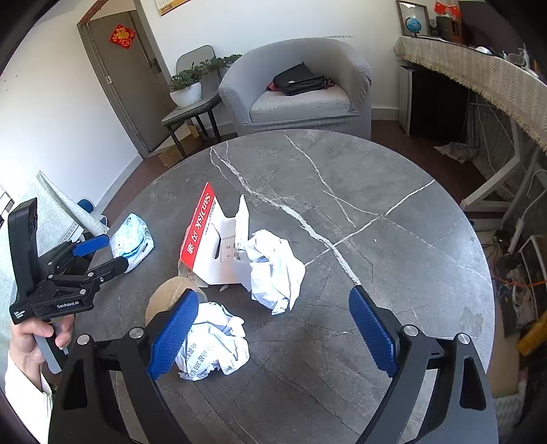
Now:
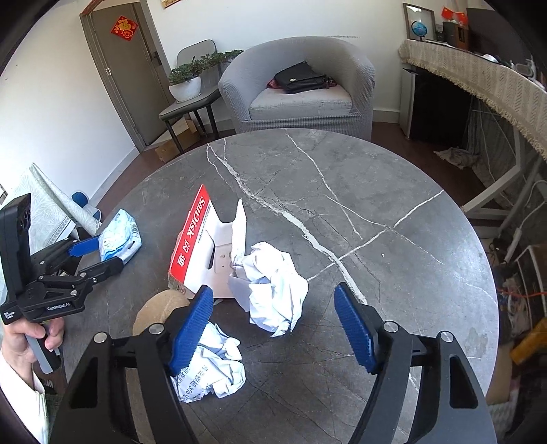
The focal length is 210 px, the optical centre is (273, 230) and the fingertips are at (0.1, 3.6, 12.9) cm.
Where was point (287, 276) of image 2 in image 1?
[284, 256]
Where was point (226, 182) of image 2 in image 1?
[230, 181]
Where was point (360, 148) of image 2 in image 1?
[354, 145]
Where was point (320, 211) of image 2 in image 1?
[316, 203]
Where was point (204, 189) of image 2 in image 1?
[209, 186]
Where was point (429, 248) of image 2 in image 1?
[421, 233]
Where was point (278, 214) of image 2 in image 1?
[278, 208]
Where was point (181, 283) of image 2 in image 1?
[190, 269]
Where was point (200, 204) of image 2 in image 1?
[206, 200]
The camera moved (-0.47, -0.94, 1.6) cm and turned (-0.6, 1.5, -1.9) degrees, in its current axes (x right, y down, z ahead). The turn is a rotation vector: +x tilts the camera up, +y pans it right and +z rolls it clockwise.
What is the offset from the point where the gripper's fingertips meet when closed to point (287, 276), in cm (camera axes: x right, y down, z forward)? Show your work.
In image 1: (284, 256)
Lens distortion: small
With the camera's turn undone = (284, 256) rotated by (0.6, -1.5, 1.9) degrees = (278, 254)
Disparity in y = 254 - 276 = -22 px
Pixels from centre = 254 - 230 = 24 px
Depth = (focal length * move down - pixels from centre * move ahead) / disparity = (210 * (-0.94) - 24 * 1.6) / (-22) = (-197.4 - 38.4) / (-22) = -235.8 / (-22) = 10.7 cm
Right of the camera = (x - centre x) * depth / focal length = (287 - 273) * 10.7 / 210 = 0.7 cm
Down from the camera = (y - centre y) * depth / focal length = (276 - 230) * 10.7 / 210 = 2.3 cm
From the fingertips = (right, down, depth) - fingertips = (0.7, 2.3, 10.7) - (0.1, 3.6, 12.9) = (0.6, -1.3, -2.2) cm
Would closing now pinch that exact spot? maybe
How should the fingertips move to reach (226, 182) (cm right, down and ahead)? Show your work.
In image 1: (230, 181)
Lens distortion: small
With the camera's turn undone = (230, 181) rotated by (0.6, -1.5, 1.9) degrees = (226, 177)
Disparity in y = 177 - 182 = -5 px, too small to triangulate
Depth ~ 23.3 cm
Right of the camera ~ -5.3 cm
Down from the camera ~ -5.5 cm
From the fingertips = (right, down, depth) - fingertips = (-5.3, -5.5, 23.3) - (0.1, 3.6, 12.9) = (-5.4, -9.1, 10.4) cm
Would closing now pinch that exact spot? no
